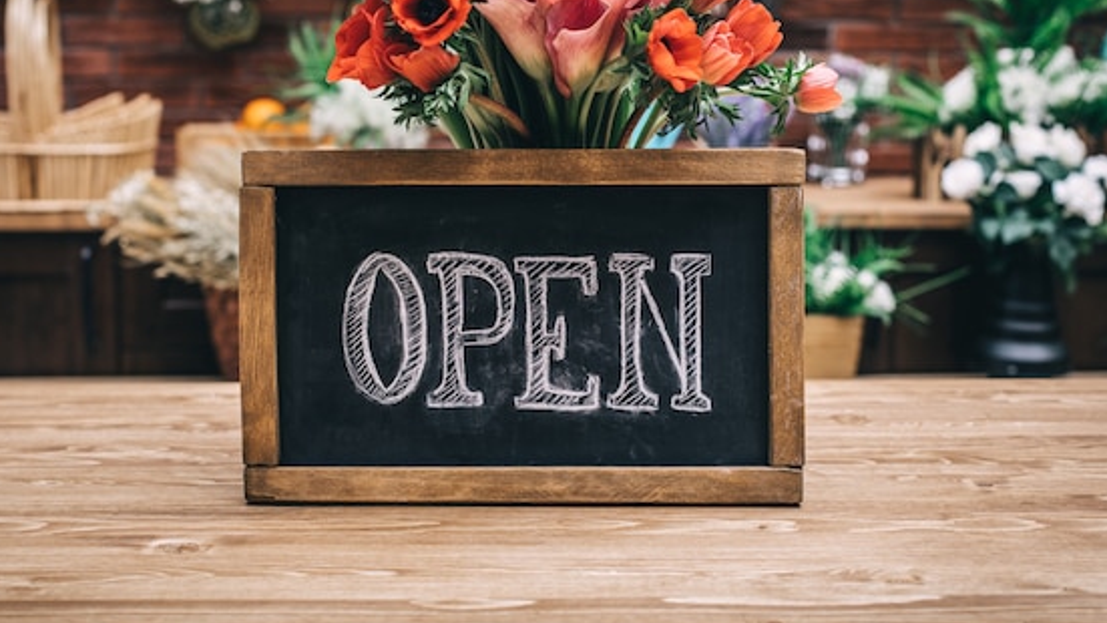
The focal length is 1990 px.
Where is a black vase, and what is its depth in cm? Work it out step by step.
Position in the image: (1023, 318)
Edge pixels: (1021, 246), (1023, 374)
Size in the image = √((1023 - 1021)² + (374 - 246)²) = 128 px
True size ≈ 20.6 cm
Distance from the camera = focal length × true size / size in the image = 1990 × 20.6 / 128 = 320.3 cm
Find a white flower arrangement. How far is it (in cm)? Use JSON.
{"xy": [1037, 189], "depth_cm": 312.9}
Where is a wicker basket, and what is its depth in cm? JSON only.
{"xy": [35, 127], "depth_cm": 324.7}
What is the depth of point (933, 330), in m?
3.43
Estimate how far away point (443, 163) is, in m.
1.84
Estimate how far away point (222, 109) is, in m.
3.97
